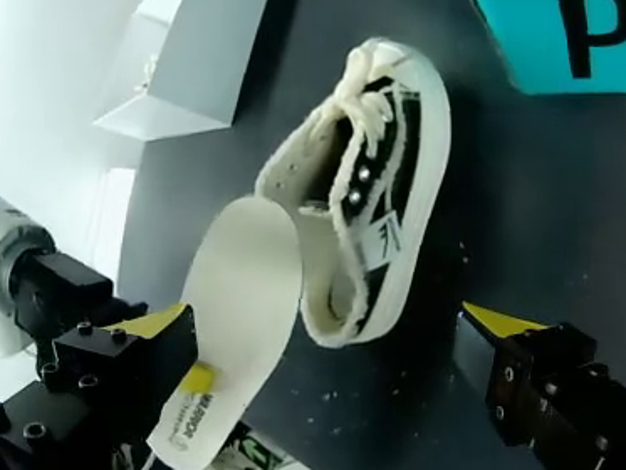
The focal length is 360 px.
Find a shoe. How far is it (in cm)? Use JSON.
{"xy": [356, 175], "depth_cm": 23.1}
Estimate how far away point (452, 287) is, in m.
0.254
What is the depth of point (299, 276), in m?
0.220
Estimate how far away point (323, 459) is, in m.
0.282
